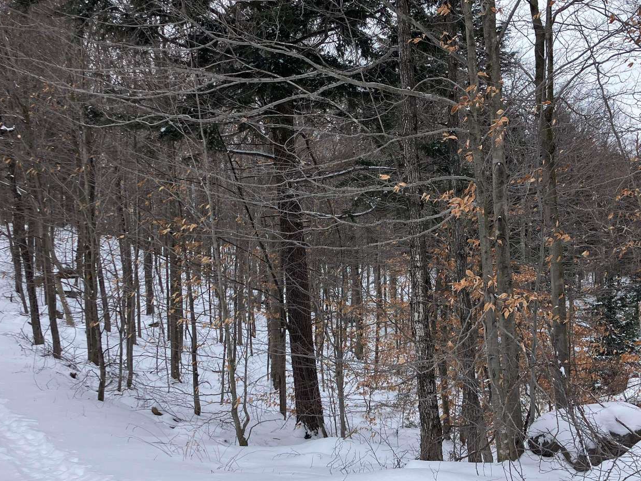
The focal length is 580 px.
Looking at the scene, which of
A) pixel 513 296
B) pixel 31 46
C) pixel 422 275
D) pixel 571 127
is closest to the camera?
pixel 513 296

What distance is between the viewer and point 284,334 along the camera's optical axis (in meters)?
12.9

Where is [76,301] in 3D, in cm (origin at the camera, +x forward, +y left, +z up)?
(2347, 929, -237)

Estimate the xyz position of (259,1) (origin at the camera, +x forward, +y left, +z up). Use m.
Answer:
(7.58, 0.75, 3.04)

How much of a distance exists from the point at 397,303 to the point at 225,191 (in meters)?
3.49

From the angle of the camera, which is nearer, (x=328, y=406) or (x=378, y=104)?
(x=378, y=104)

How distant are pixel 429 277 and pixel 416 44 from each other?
3609mm

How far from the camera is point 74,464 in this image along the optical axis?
7.02 metres

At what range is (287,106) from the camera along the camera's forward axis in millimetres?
9850

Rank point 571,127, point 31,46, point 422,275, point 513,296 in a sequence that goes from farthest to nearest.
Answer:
1. point 31,46
2. point 571,127
3. point 422,275
4. point 513,296

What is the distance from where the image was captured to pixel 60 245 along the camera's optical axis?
19.3 metres

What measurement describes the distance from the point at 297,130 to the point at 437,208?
2.60m

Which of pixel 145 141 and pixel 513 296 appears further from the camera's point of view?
pixel 145 141

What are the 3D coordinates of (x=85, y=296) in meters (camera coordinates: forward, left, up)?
(12.45, 4.77, -1.15)

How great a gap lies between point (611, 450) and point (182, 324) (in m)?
10.4

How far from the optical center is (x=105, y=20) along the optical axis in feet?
30.7

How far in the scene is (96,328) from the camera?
1257cm

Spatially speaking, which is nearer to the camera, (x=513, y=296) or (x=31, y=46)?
(x=513, y=296)

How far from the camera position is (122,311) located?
11.9m

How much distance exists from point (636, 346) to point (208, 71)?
11.3 metres

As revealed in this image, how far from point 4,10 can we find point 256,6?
7.67m

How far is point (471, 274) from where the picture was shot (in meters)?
6.66

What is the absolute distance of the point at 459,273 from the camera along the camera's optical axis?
27.8ft
